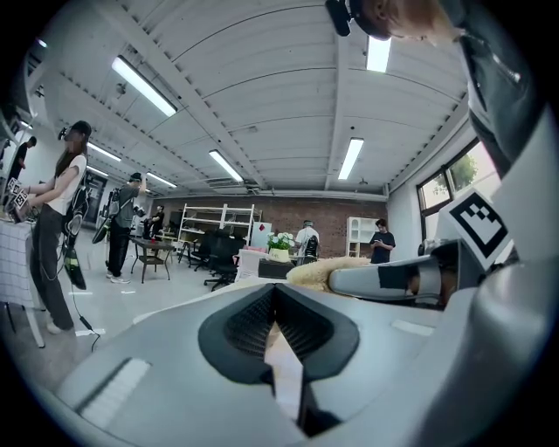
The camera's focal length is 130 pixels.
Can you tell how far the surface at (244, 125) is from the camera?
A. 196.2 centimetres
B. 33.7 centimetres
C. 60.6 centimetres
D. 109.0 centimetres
A
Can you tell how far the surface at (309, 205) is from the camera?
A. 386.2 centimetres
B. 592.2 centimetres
A
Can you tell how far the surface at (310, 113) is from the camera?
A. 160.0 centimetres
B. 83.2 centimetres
A
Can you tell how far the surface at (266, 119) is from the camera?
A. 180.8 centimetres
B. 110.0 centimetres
A
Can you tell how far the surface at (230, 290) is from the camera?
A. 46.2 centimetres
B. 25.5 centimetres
A
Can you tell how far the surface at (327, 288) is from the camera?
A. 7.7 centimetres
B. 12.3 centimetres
B
